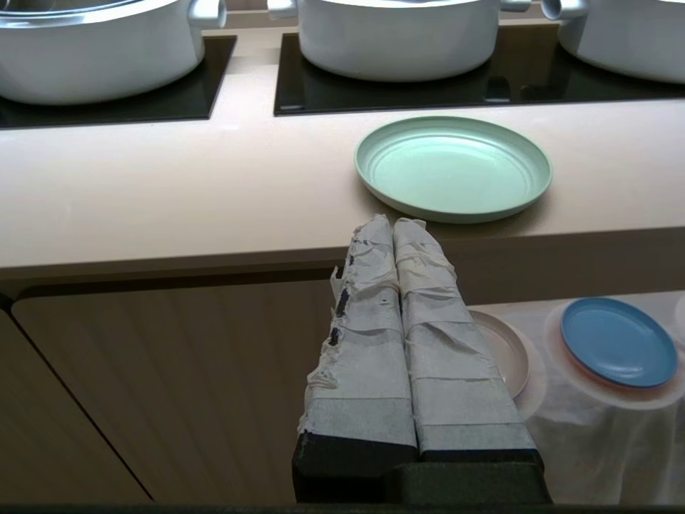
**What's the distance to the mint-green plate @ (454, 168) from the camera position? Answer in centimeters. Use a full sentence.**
The mint-green plate @ (454, 168) has a depth from the camera of 51.3 centimeters.

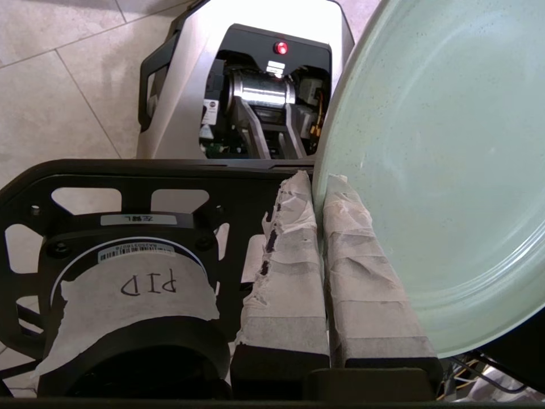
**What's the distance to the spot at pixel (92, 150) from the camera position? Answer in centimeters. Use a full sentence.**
The spot at pixel (92, 150) has a depth from the camera of 106.3 centimeters.

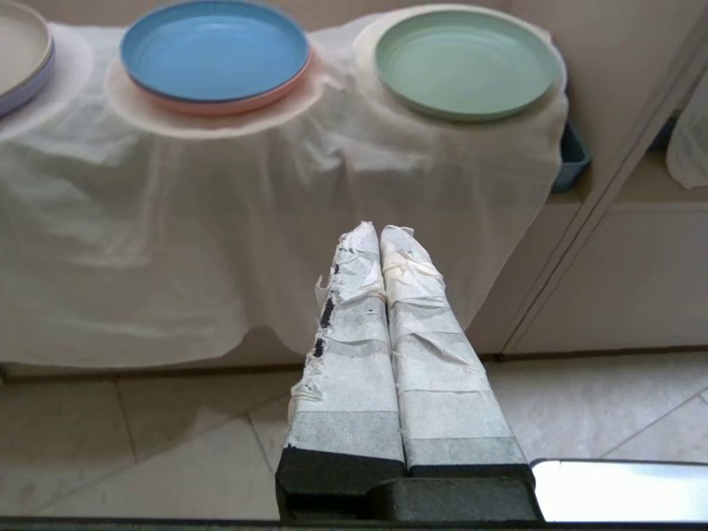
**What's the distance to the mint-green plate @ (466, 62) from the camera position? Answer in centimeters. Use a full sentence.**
The mint-green plate @ (466, 62) has a depth from the camera of 56.4 centimeters.

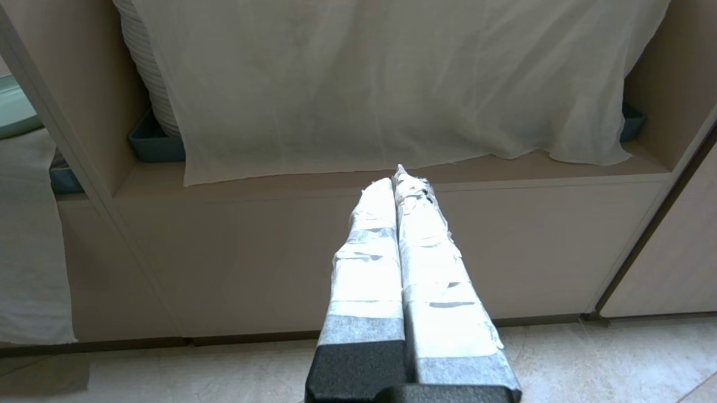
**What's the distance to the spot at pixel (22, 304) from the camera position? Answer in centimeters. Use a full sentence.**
The spot at pixel (22, 304) has a depth from the camera of 59.1 centimeters.

